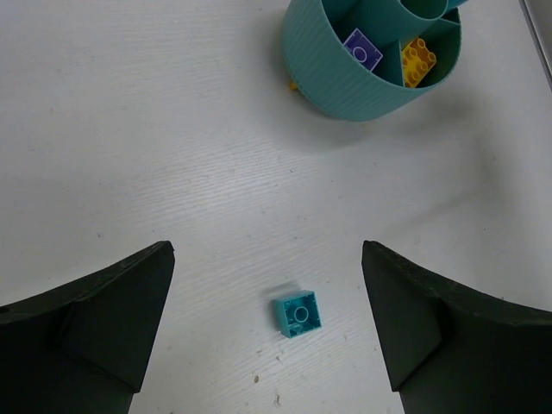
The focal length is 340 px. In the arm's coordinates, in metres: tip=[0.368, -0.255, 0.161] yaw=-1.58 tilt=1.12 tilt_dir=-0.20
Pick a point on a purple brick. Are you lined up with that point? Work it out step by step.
Purple brick: at (362, 52)
Going straight down, the gripper lands at: (207, 263)
Error right in the picture ≈ 0.103 m
Error up in the picture ≈ 0.167 m
Picture right, in the arm's axes = (cos(yaw), sin(yaw)) = (cos(-1.58), sin(-1.58)) = (-0.009, -1.000)
Picture up, in the arm's axes = (-sin(yaw), cos(yaw)) = (1.000, -0.009)
Move = error right × picture right + error up × picture up = 0.103 × (-0.009, -1.000) + 0.167 × (1.000, -0.009) = (0.166, -0.105) m
Target = tip + move = (0.368, -0.255) + (0.166, -0.105) = (0.534, -0.360) m
Length of the move = √(0.166² + (-0.105)²) = 0.196 m
Lined up (within 0.02 m)? 0.196 ≥ 0.02, so no
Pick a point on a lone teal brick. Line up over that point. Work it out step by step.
Lone teal brick: at (298, 315)
Going straight down, the gripper lands at: (207, 263)
Error right in the picture ≈ 0.078 m
Error up in the picture ≈ -0.044 m
Picture right, in the arm's axes = (cos(yaw), sin(yaw)) = (cos(-1.58), sin(-1.58)) = (-0.009, -1.000)
Picture up, in the arm's axes = (-sin(yaw), cos(yaw)) = (1.000, -0.009)
Move = error right × picture right + error up × picture up = 0.078 × (-0.009, -1.000) + (-0.044) × (1.000, -0.009) = (-0.045, -0.078) m
Target = tip + move = (0.368, -0.255) + (-0.045, -0.078) = (0.323, -0.333) m
Length of the move = √((-0.045)² + (-0.078)²) = 0.090 m
Lined up before moving (within 0.02 m)? 0.090 ≥ 0.02, so no
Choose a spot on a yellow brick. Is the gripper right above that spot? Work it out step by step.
Yellow brick: at (417, 63)
Going straight down, the gripper lands at: (207, 263)
Error right in the picture ≈ 0.169 m
Error up in the picture ≈ 0.179 m
Picture right, in the arm's axes = (cos(yaw), sin(yaw)) = (cos(-1.58), sin(-1.58)) = (-0.009, -1.000)
Picture up, in the arm's axes = (-sin(yaw), cos(yaw)) = (1.000, -0.009)
Move = error right × picture right + error up × picture up = 0.169 × (-0.009, -1.000) + 0.179 × (1.000, -0.009) = (0.177, -0.171) m
Target = tip + move = (0.368, -0.255) + (0.177, -0.171) = (0.545, -0.426) m
Length of the move = √(0.177² + (-0.171)²) = 0.246 m
Lined up (within 0.02 m)? 0.246 ≥ 0.02, so no
